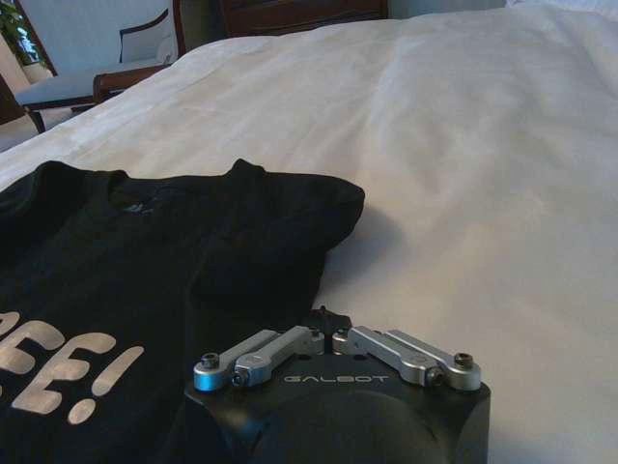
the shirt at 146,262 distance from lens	0.291 m.
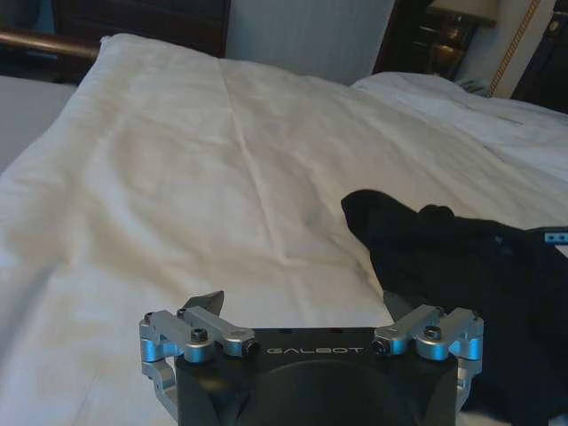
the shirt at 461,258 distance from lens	0.313 m.
